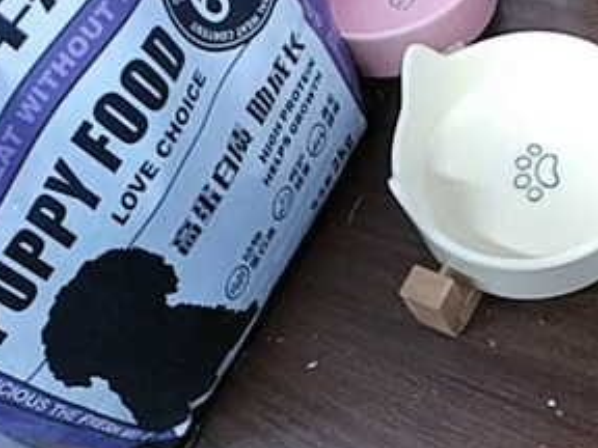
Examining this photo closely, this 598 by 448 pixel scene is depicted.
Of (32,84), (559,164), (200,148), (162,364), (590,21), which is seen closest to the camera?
(32,84)

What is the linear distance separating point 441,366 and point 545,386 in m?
0.051

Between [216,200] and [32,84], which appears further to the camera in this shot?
[216,200]

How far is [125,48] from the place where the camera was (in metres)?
0.233

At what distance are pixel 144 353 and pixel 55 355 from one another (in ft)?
0.149

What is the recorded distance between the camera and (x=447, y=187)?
1.101ft

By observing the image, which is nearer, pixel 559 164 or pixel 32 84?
pixel 32 84

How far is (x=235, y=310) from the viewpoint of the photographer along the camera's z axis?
0.326m

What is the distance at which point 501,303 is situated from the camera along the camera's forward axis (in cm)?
32.7

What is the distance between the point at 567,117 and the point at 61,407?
0.268m

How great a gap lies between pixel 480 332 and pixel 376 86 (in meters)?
0.170

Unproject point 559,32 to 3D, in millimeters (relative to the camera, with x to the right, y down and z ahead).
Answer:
(152, -114, 385)

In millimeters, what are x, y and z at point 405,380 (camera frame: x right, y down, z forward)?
(51, 75, 328)

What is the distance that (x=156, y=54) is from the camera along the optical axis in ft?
0.798

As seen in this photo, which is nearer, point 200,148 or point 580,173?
point 200,148

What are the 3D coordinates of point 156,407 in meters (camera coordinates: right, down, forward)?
(-0.065, 0.083, 0.308)

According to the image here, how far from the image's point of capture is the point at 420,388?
324 mm

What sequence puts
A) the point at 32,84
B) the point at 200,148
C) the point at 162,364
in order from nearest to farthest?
the point at 32,84, the point at 200,148, the point at 162,364

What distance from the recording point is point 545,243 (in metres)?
0.306

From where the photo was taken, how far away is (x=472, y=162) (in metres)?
0.339

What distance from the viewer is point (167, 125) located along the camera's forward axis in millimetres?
252

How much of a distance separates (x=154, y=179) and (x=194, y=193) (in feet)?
0.073

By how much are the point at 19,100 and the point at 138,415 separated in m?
0.153
